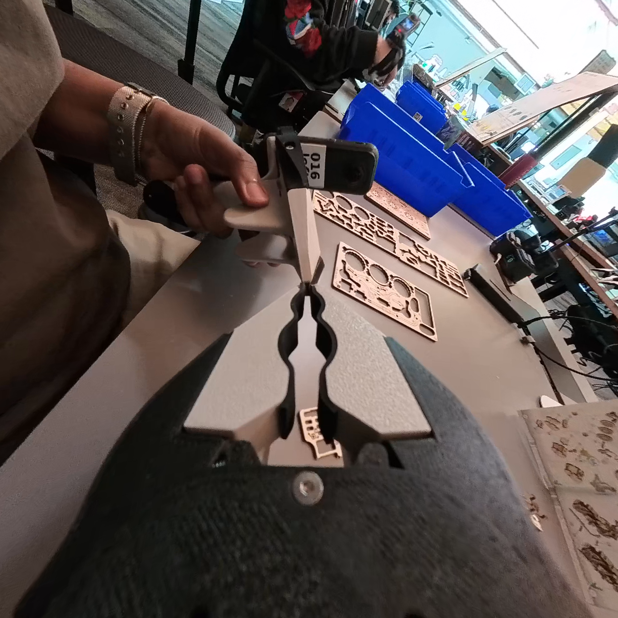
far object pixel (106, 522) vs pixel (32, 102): Pixel (32, 102).
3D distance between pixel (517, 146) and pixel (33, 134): 589.8 cm.
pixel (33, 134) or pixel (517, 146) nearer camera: Pixel (33, 134).
